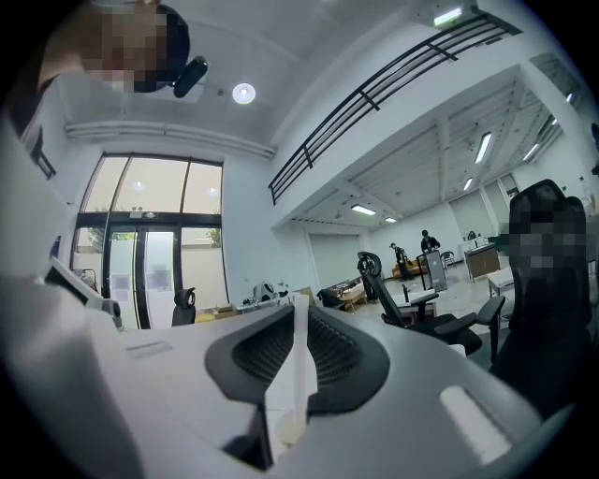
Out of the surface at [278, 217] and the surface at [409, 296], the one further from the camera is the surface at [278, 217].
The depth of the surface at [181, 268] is 2.22 meters.
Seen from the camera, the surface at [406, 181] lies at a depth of 2.71 meters.
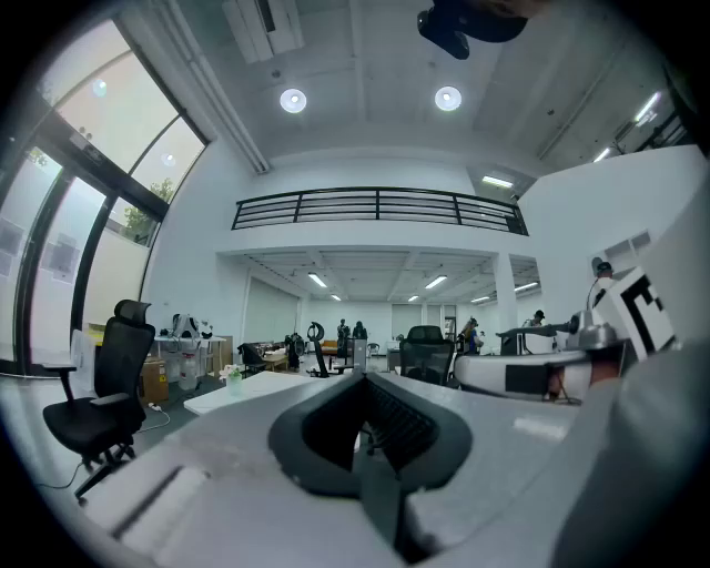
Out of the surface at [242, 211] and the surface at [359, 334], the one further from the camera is the surface at [359, 334].
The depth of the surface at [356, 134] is 2.72 meters.
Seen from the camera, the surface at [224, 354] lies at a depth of 2.78 meters.
